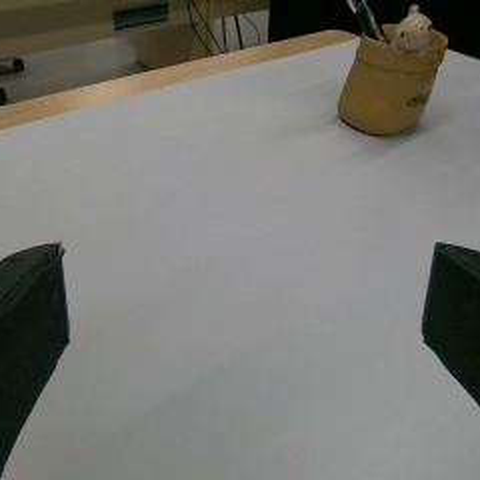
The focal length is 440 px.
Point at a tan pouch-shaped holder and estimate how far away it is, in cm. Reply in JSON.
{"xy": [389, 83], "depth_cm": 37.0}
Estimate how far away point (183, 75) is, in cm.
53.9
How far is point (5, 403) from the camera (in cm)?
7.2
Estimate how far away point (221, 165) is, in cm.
36.2
